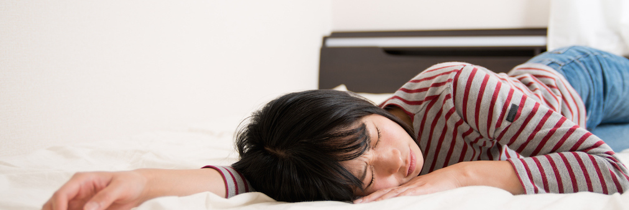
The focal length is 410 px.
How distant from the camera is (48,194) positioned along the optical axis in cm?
59

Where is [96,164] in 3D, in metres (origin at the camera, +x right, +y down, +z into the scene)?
(-0.40, 0.11, 0.78)

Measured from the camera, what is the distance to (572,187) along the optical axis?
60 cm

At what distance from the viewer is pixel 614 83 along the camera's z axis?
3.58 feet

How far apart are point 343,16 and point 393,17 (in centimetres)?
30

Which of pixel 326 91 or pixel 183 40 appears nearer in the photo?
pixel 326 91

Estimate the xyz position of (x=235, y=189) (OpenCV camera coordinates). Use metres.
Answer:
(-0.12, 0.13, 0.67)

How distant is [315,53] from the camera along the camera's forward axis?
2.24 meters

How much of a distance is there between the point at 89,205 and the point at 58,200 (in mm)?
29

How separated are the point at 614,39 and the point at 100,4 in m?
2.02

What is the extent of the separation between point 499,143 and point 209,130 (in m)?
0.74

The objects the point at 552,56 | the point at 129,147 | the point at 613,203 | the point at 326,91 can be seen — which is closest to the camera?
the point at 613,203

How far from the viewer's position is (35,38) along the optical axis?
0.84 metres

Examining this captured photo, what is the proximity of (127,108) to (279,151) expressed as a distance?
0.63 metres

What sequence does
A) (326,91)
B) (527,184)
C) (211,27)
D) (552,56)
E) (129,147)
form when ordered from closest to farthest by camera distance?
(527,184) < (326,91) < (129,147) < (552,56) < (211,27)

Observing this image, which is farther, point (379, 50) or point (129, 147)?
point (379, 50)

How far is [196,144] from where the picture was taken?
1019 mm

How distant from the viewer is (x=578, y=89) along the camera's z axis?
1.07m

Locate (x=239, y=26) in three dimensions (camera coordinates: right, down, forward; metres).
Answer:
(-0.28, -0.30, 1.57)

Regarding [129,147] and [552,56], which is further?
[552,56]

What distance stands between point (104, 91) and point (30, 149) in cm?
21

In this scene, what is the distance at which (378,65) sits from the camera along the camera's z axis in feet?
7.01

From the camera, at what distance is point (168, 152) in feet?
2.99
